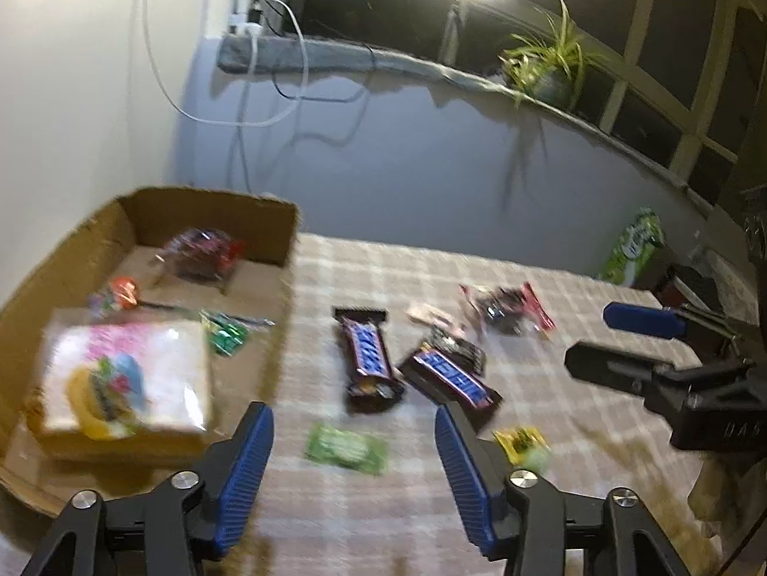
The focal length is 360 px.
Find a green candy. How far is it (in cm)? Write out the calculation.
Location: (347, 448)
Edge pixels: (307, 440), (387, 457)
Size in the image = √((387 − 307)² + (457 − 440)²) = 82 px
True size ≈ 4.8 cm
Distance = focal length × true size / size in the image = 360 × 4.8 / 82 = 21.1 cm
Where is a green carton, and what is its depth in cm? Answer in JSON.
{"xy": [635, 245], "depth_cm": 77.2}
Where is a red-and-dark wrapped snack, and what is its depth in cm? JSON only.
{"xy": [509, 304], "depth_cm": 30.3}
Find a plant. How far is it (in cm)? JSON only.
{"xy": [549, 65], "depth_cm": 54.6}
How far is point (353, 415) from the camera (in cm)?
22.2
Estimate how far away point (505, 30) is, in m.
0.703
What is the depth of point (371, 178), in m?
0.733
